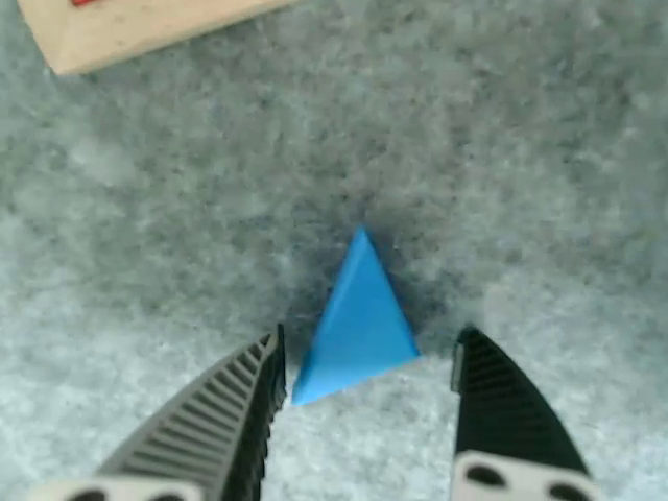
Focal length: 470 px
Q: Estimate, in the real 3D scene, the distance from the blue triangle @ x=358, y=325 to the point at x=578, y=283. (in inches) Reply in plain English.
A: The Euclidean distance from the blue triangle @ x=358, y=325 to the point at x=578, y=283 measures 2.1 in.
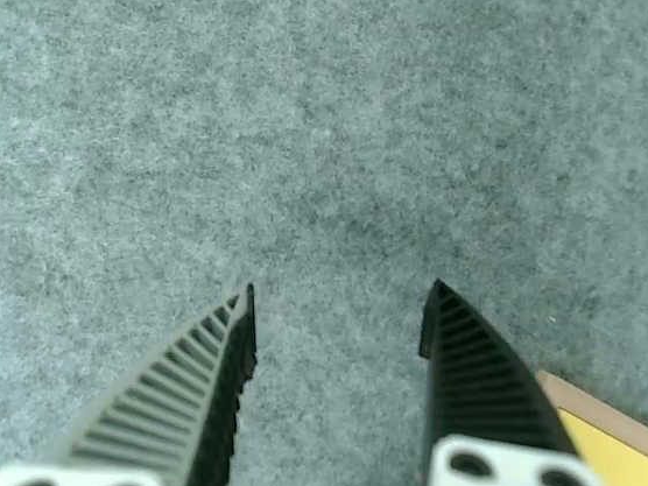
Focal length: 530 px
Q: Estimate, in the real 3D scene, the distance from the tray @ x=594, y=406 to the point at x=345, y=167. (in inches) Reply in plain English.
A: The Euclidean distance from the tray @ x=594, y=406 to the point at x=345, y=167 measures 4.9 in.
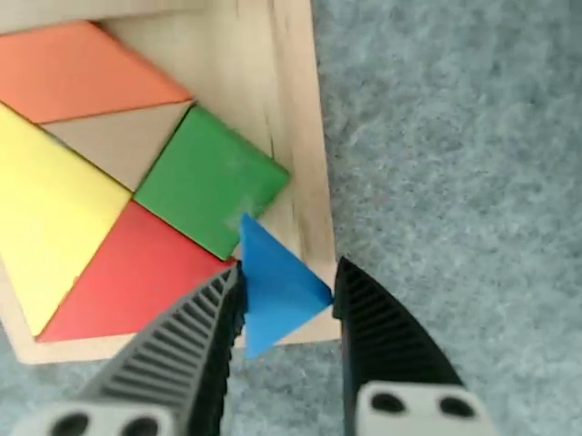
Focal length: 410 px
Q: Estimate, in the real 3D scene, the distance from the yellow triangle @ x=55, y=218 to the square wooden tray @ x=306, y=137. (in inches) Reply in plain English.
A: The Euclidean distance from the yellow triangle @ x=55, y=218 to the square wooden tray @ x=306, y=137 measures 3.3 in.
